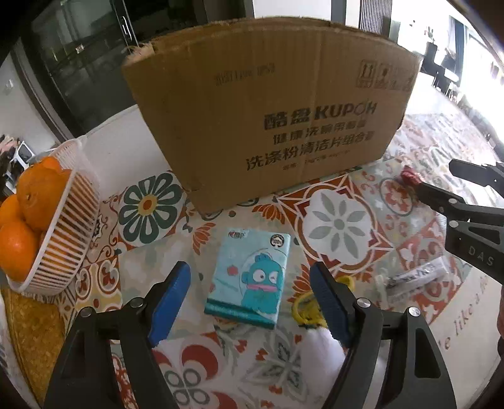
For the tablecloth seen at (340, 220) and the light blue tissue pack, whose distance to the camera is larger?
The tablecloth

To pick up the light blue tissue pack, how wide is it across (mm)?
Approximately 50 millimetres

Could you tell me how far apart the light blue tissue pack seen at (249, 277) and the open cardboard box seen at (271, 120) really are (mm)?
Approximately 105 millimetres

